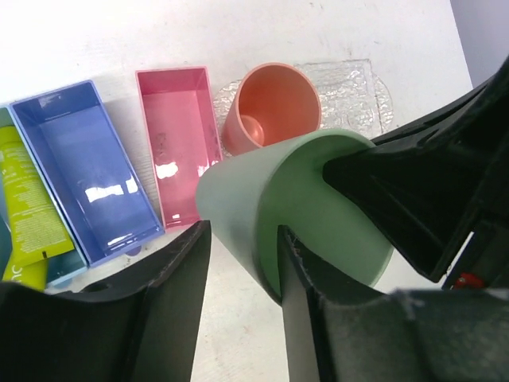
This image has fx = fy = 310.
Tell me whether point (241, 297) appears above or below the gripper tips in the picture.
Below

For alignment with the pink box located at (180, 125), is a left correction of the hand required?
Yes

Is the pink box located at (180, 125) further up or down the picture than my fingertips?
Up

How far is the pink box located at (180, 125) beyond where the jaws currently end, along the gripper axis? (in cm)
23.2 cm

